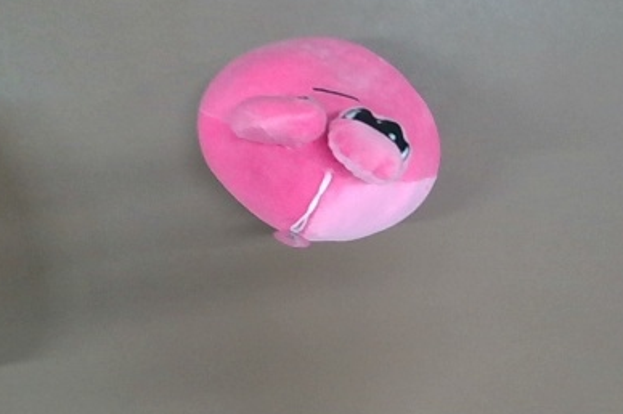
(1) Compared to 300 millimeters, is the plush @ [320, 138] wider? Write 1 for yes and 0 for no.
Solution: 0
